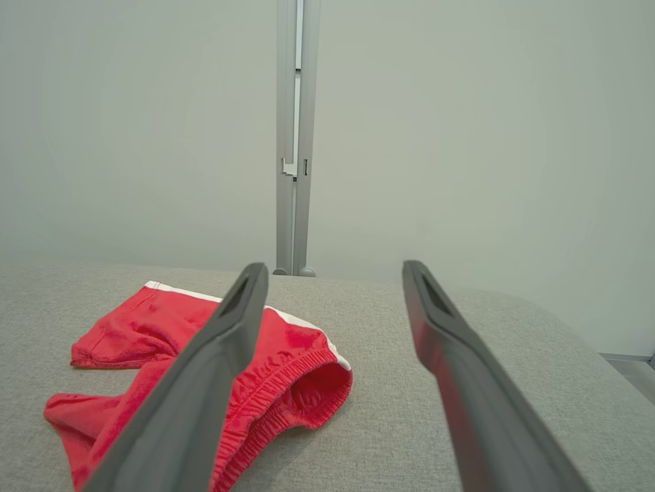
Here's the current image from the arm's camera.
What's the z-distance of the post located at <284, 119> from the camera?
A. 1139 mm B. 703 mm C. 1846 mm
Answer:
B.
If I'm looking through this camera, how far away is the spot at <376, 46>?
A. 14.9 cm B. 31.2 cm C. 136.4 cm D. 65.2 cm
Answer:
D.
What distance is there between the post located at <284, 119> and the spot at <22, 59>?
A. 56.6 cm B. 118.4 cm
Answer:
A.
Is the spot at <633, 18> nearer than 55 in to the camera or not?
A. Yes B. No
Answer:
A.
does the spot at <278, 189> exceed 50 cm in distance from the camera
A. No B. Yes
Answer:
B.
